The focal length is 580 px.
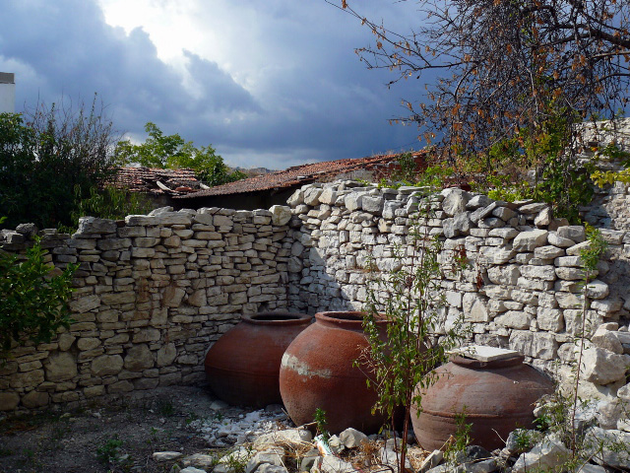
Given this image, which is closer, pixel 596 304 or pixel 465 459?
pixel 465 459

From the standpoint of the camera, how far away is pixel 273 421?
5.80m

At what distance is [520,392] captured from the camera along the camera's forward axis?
4223mm

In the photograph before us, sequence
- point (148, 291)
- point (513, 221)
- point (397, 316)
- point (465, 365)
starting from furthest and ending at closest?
point (148, 291) → point (513, 221) → point (465, 365) → point (397, 316)

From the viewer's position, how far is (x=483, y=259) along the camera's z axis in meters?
5.33

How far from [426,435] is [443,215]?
2230 millimetres

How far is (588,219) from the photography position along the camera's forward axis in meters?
6.13

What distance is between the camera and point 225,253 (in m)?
7.15

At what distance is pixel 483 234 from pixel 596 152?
6.03 ft

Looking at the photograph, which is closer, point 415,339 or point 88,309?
point 415,339

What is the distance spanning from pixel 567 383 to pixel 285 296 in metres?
3.95

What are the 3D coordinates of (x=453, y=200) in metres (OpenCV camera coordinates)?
(1.35, -0.35, 5.66)

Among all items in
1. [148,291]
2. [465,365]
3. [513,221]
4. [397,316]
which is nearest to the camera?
[397,316]

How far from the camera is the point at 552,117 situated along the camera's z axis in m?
6.07

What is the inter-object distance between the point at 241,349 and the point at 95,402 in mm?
1684

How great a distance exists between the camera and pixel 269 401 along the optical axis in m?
6.22

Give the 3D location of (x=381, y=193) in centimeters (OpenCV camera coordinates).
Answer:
(76, -49, 660)

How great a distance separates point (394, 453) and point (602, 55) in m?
4.08

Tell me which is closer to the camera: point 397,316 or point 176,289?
point 397,316

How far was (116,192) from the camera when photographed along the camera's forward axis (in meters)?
10.4

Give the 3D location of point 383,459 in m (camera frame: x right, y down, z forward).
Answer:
(0.52, 1.70, 4.40)

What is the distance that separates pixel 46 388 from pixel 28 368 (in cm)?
31

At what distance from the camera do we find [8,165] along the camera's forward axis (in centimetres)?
1003
